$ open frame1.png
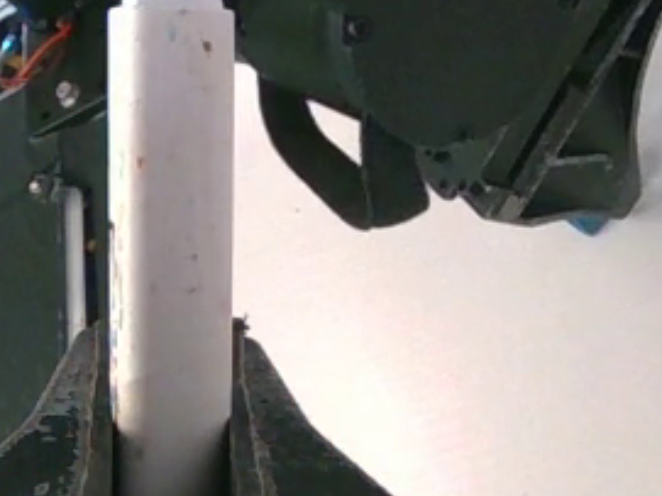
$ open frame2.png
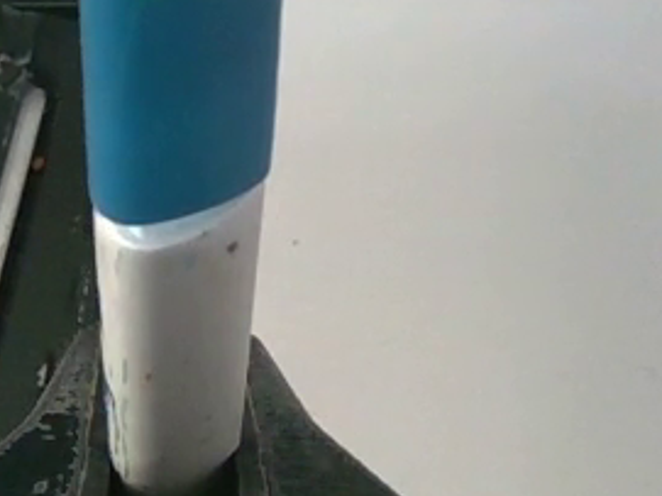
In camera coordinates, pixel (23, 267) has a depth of 42.8cm.
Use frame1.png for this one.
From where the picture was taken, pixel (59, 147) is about 56.4cm away.
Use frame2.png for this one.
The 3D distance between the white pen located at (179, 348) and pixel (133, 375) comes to 0.5cm.
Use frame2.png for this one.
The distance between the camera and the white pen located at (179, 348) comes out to 8.7cm.
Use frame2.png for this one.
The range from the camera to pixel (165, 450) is 9.5cm.
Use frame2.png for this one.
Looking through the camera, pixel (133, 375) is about 8.9cm away.
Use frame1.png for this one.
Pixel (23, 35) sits 62.2cm from the camera.
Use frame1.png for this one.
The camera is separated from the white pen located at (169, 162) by 10.8cm.
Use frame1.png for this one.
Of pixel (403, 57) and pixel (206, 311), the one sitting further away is pixel (403, 57).
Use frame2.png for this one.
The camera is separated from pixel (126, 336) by 8.6cm.
